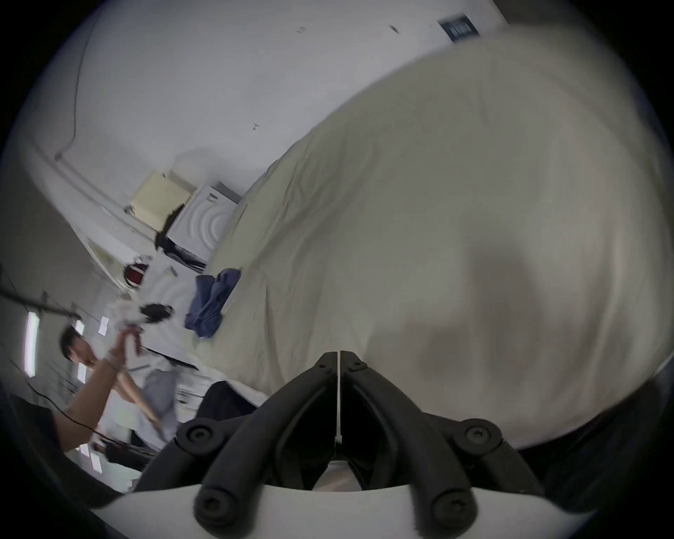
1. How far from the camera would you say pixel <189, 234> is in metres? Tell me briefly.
Pixel <189, 234> lies at roughly 1.067 m from the camera.
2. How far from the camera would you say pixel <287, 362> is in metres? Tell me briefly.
Pixel <287, 362> lies at roughly 0.192 m from the camera.
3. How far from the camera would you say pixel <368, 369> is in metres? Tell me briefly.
Pixel <368, 369> lies at roughly 0.084 m from the camera.
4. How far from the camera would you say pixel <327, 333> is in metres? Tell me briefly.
Pixel <327, 333> lies at roughly 0.177 m from the camera.
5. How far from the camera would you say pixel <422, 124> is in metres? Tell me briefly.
Pixel <422, 124> lies at roughly 0.222 m from the camera.
